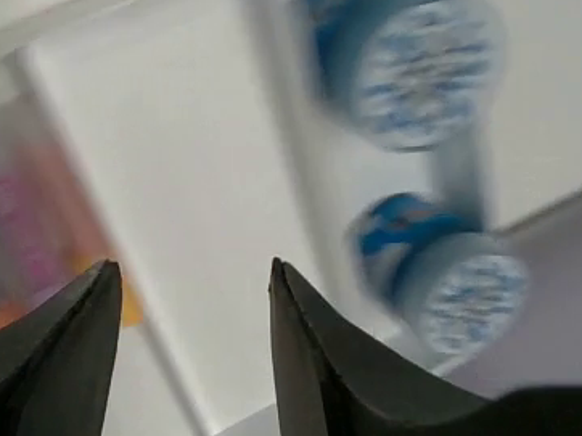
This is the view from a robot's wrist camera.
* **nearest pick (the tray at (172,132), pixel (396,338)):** The tray at (172,132).
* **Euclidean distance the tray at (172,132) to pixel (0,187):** 8.1 cm.
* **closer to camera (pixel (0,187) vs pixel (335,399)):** Pixel (335,399).
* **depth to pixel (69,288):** 12.1 cm.
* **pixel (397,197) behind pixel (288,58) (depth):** 10.6 cm.
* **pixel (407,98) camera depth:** 25.9 cm.
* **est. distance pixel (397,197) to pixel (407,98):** 11.8 cm.
